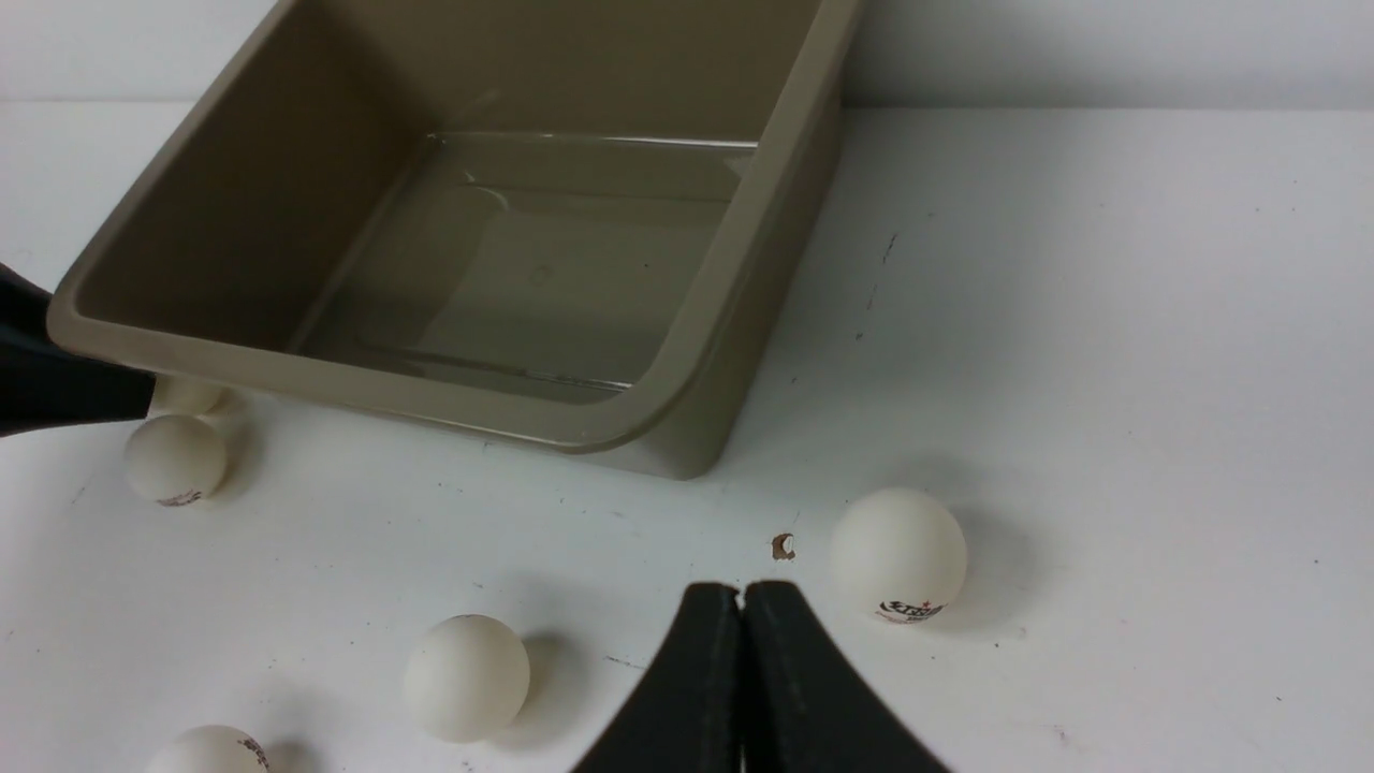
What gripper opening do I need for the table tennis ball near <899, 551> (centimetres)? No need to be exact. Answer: roughly 4 cm
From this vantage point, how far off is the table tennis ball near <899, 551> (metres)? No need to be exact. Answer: That's 0.28 m.
